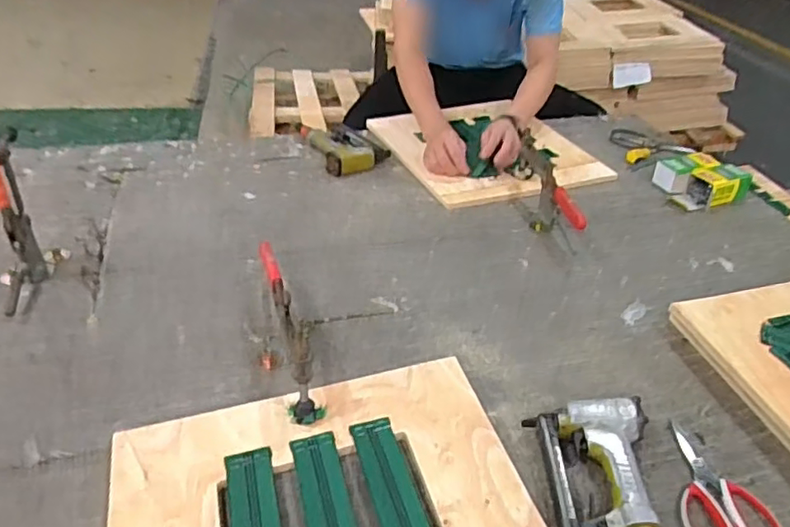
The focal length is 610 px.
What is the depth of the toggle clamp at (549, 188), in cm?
111.6
